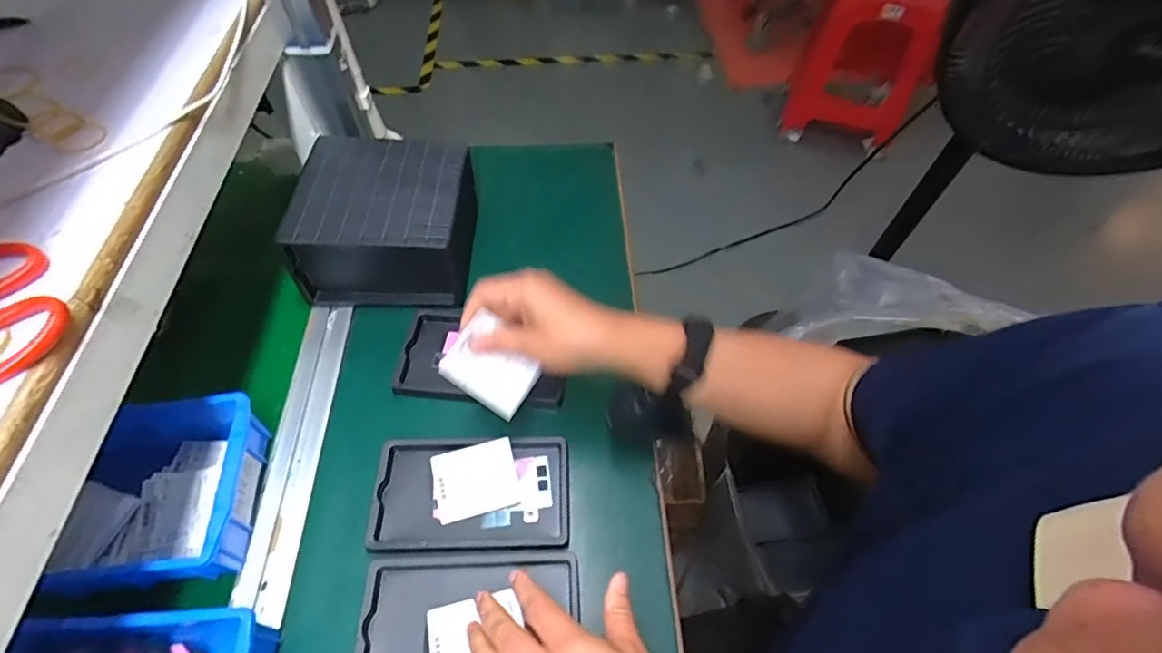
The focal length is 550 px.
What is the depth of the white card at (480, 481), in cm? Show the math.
Edges: (432, 499), (518, 476)
Real size ≈ 7.6 cm
Size in the image = √((518 - 432)² + (499 - 476)²) = 89 px
Distance from the camera = focal length × real size / size in the image = 550 × 7.6 / 89 = 47.0 cm
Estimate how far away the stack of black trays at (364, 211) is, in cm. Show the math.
Edges: (278, 227), (475, 227)
Real size ≈ 20.9 cm
Size in the image = 475 - 278 = 197 px
Distance from the camera = focal length × real size / size in the image = 550 × 20.9 / 197 = 58.4 cm
